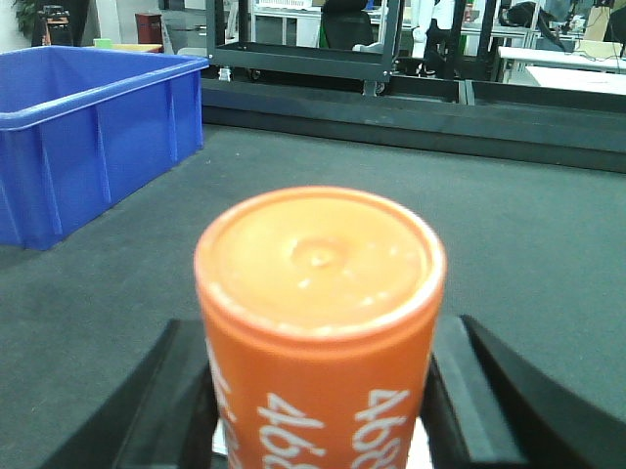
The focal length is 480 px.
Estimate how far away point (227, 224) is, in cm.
8.9
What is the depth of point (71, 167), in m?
0.604
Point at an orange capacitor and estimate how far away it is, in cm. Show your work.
Pixel: (317, 313)
Endpoints: (204, 327), (434, 327)
Apparent span = 434 - 204 = 230 px
Actual span ≈ 3.8 cm
Depth = focal length · actual span / apparent span = 480 · 3.8 / 230 = 7.9 cm
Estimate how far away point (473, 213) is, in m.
0.743
